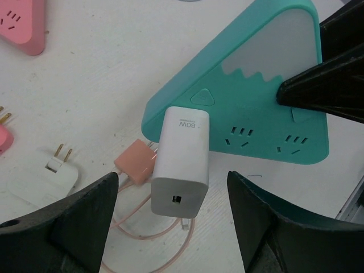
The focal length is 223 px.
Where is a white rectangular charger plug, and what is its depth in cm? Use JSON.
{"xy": [182, 159], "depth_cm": 12.4}
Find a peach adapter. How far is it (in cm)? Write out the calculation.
Location: (135, 167)
Edges: (127, 174), (152, 149)
Size in pixels = sqrt((152 - 127)**2 + (174 - 149)**2) = 35 px
True size ~ 4.2 cm
Distance = focal length * true size / size in pixels = 223 * 4.2 / 35 = 26.8 cm
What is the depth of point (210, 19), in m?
0.385
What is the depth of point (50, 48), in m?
0.309
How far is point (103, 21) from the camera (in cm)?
33.9
